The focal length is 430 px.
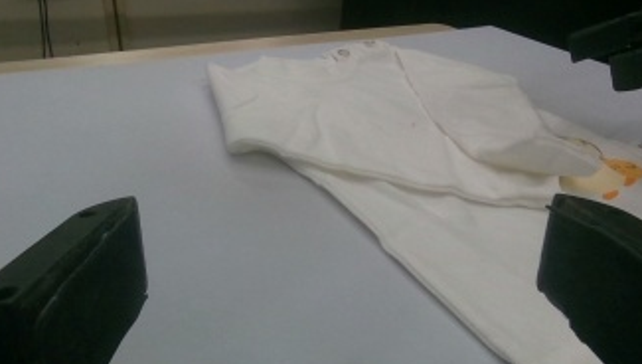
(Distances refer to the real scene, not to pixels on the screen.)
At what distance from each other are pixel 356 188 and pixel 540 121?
0.223 metres

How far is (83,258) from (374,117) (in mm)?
313

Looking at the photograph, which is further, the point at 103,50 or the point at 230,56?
the point at 103,50

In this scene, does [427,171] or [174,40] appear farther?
[174,40]

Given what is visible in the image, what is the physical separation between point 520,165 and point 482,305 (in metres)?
0.138

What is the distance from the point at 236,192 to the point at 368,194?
8.0cm

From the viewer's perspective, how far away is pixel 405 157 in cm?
31.1

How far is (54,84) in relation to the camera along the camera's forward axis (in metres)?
0.347

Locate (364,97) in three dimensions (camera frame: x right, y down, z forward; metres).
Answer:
(0.039, -0.076, 0.394)

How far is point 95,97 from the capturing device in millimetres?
334

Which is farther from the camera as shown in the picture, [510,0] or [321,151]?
[510,0]

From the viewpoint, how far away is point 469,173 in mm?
302

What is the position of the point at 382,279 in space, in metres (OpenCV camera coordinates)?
(0.030, 0.048, 0.212)

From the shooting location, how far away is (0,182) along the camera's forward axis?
0.236 m

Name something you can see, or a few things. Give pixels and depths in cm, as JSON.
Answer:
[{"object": "shirt", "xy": [394, 117], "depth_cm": 36.8}]

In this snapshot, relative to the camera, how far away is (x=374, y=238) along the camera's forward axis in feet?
0.776

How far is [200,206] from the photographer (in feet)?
0.790

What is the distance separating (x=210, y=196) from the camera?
24.9cm
